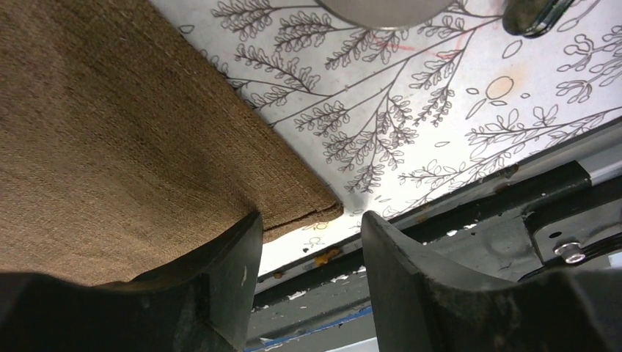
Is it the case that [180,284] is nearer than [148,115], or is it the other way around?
[180,284]

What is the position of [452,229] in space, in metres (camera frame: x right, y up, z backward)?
(0.075, -0.027, -0.171)

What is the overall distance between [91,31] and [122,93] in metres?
0.019

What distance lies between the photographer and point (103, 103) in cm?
10.0

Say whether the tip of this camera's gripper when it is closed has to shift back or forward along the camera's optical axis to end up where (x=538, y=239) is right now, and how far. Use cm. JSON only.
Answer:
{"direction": "forward", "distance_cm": 2.1}

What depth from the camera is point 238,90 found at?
10.2 centimetres

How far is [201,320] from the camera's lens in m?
0.068

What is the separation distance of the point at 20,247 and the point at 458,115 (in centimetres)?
20.7

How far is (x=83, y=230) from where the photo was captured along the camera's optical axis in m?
0.147

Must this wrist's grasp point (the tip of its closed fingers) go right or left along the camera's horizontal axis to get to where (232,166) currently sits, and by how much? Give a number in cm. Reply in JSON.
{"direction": "left", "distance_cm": 3.1}

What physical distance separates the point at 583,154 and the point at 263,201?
0.149 meters

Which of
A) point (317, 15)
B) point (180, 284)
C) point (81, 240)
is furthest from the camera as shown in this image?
point (81, 240)

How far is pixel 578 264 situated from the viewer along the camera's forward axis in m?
0.196

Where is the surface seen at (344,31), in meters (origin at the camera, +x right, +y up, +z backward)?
(0.009, 0.043, -0.091)

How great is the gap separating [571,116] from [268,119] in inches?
4.56

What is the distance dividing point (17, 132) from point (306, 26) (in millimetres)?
102

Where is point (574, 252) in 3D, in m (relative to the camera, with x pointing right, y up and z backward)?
(0.154, -0.043, -0.185)

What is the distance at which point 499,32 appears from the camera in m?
0.095

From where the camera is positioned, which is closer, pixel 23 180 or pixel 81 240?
pixel 23 180

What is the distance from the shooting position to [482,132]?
12.3 centimetres

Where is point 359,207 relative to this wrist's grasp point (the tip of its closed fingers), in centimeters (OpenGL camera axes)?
(2.3, 0.5, -0.2)

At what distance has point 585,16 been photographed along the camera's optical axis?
0.093m

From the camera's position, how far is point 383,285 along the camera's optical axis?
101 mm

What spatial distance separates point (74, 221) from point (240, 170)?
0.084 metres

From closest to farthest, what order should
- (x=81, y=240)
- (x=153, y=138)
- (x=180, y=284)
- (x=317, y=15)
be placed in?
(x=180, y=284)
(x=317, y=15)
(x=153, y=138)
(x=81, y=240)

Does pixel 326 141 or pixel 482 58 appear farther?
pixel 326 141

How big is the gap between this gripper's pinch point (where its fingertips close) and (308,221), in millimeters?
5
